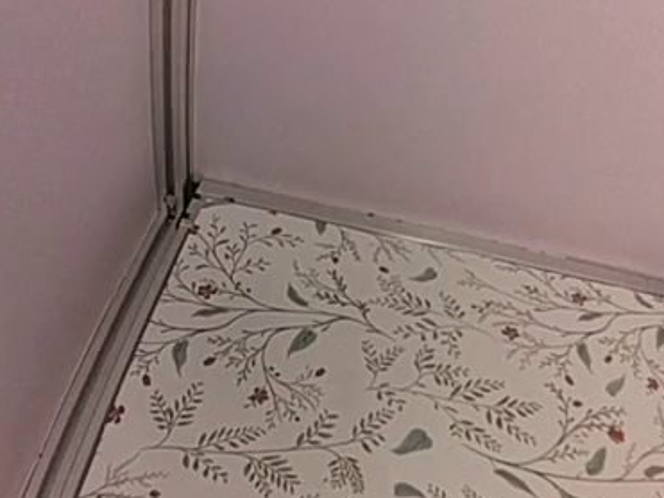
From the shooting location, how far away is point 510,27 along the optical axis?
1.468 feet

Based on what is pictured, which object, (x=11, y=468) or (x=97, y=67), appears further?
(x=97, y=67)

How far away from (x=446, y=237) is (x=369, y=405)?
20.6 centimetres

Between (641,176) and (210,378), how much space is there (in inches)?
16.52

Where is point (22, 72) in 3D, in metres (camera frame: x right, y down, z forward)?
(-0.172, -0.096, 0.299)

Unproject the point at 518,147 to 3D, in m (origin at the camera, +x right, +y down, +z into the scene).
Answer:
(0.166, -0.091, 0.524)

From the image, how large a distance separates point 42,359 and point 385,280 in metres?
0.292

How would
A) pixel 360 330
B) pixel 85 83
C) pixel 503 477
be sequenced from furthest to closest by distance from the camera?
pixel 360 330
pixel 503 477
pixel 85 83

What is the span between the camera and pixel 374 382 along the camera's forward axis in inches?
18.10

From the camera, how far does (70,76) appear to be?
1.178 ft

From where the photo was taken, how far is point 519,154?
1.737ft

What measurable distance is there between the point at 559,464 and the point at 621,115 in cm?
29.8

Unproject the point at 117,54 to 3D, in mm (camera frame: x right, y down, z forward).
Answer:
(-162, -144, 424)

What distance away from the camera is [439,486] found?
405 millimetres

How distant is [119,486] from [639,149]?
0.505 m

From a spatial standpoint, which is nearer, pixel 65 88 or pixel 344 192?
pixel 65 88

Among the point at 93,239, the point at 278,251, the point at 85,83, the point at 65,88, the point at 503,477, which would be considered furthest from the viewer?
the point at 278,251

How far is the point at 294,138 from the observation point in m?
0.562

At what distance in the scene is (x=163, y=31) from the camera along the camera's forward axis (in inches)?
18.85

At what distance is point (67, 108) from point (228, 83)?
19.0 cm

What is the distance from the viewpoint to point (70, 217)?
0.410m

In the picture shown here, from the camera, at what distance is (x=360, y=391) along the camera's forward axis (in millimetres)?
453

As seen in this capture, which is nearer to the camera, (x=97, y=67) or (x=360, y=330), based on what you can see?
(x=97, y=67)
